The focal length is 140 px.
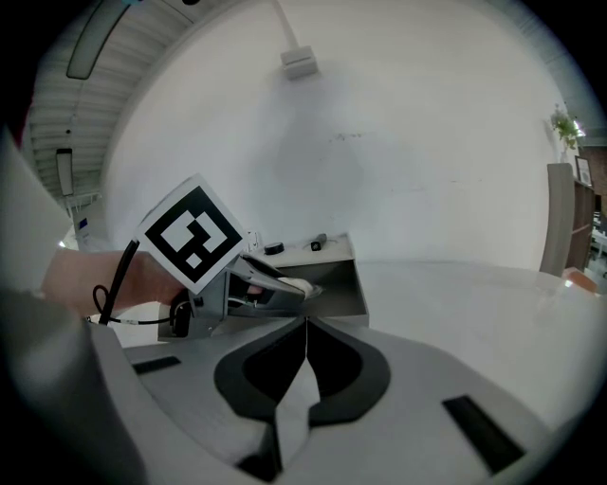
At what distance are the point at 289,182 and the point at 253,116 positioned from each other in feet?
0.764

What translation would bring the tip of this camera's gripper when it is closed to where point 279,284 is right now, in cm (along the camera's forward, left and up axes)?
(5.3, 2.3, 0.7)

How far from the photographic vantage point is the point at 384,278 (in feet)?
0.903

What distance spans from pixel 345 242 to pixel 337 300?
123mm

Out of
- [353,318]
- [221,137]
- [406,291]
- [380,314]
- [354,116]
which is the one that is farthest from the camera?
[221,137]

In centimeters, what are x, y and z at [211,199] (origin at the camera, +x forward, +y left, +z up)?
(8.9, 6.7, 3.3)

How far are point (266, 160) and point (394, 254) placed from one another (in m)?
0.415

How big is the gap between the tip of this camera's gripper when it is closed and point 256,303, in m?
0.061

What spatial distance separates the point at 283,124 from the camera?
305 millimetres

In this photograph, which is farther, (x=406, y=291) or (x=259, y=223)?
(x=259, y=223)

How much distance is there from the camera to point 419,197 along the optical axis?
283 mm

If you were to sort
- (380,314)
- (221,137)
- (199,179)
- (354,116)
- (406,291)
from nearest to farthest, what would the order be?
(199,179)
(380,314)
(406,291)
(354,116)
(221,137)

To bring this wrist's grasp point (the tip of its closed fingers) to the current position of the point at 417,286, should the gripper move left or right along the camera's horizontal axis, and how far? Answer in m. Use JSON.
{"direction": "right", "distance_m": 0.214}

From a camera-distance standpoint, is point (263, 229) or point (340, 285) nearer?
point (340, 285)

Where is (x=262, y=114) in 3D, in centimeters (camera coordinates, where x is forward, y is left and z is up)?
(30.5, 11.8, 36.1)

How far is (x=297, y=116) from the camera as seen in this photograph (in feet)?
0.959

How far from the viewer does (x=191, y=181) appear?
3.06 inches

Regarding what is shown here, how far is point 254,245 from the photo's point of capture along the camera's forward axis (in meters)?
0.409

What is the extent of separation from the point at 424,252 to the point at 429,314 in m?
0.227

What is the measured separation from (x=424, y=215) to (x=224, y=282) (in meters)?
0.418

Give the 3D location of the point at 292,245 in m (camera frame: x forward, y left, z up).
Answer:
(0.367, 0.033, -0.002)

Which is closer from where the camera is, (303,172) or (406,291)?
(406,291)

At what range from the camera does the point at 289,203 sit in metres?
0.362

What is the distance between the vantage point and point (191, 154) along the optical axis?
1.268ft

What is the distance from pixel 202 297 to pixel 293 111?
435mm

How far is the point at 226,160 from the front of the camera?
0.366 m

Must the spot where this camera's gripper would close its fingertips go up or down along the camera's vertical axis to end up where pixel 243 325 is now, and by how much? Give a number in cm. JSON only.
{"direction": "down", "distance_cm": 4.6}
